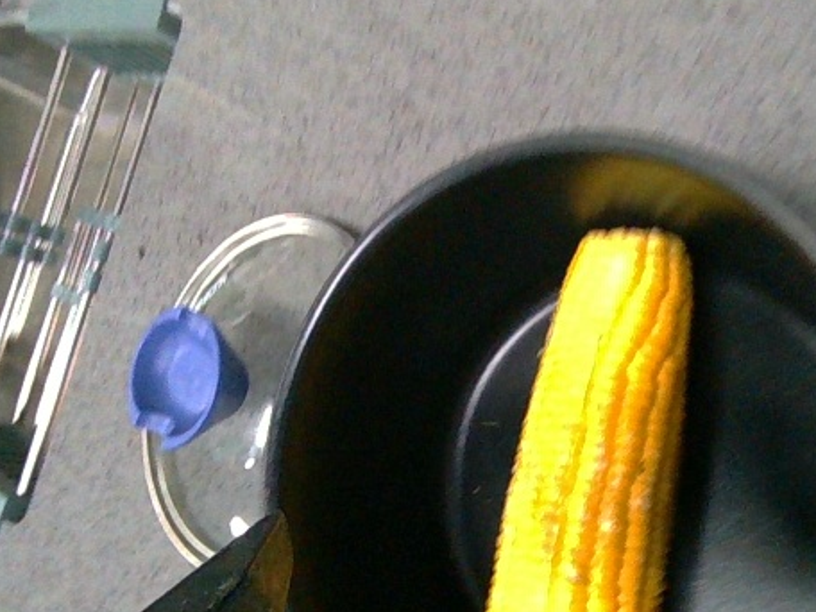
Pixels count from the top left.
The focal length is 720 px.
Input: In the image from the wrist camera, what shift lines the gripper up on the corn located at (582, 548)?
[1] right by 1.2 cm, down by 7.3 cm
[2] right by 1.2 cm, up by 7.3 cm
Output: 1
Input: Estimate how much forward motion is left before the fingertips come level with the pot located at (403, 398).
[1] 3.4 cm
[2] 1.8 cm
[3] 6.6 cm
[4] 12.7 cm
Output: 4
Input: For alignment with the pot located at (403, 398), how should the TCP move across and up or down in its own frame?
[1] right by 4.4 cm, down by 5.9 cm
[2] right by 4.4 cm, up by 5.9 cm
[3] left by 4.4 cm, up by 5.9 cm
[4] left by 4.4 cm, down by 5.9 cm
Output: 4
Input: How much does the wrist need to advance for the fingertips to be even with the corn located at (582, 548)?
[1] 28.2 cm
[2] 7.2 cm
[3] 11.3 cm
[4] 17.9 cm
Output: 2
